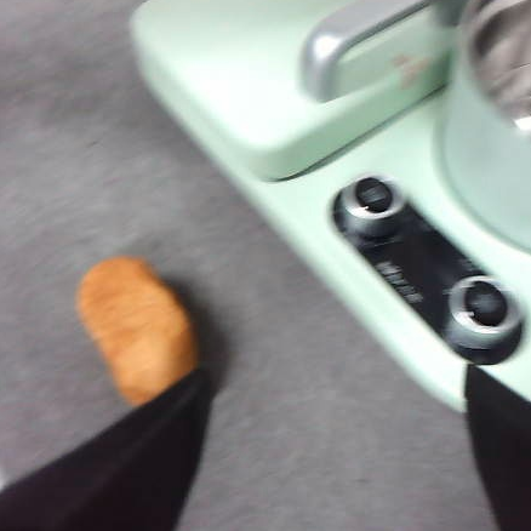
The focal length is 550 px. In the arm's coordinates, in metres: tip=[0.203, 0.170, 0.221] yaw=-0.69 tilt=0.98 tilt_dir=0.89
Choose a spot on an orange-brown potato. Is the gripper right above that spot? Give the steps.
Orange-brown potato: pixel (136, 320)
Spot straight below the gripper: (340, 528)
Error right in the image ≈ -0.112 m
Error up in the image ≈ 0.095 m
Image right, in the arm's axes = (cos(yaw), sin(yaw)) = (cos(-0.69), sin(-0.69)) = (0.771, -0.637)
Image up, in the arm's axes = (-sin(yaw), cos(yaw)) = (0.637, 0.771)
Move = error right · image right + error up · image up = -0.112 · (0.771, -0.637) + 0.095 · (0.637, 0.771) = (-0.026, 0.145) m
New position = tip + move = (0.203, 0.170) + (-0.026, 0.145) = (0.177, 0.315) m
Distance to move = √((-0.026)² + 0.145²) = 0.147 m
Lined up (within 0.02 m)? 0.147 ≥ 0.02, so no
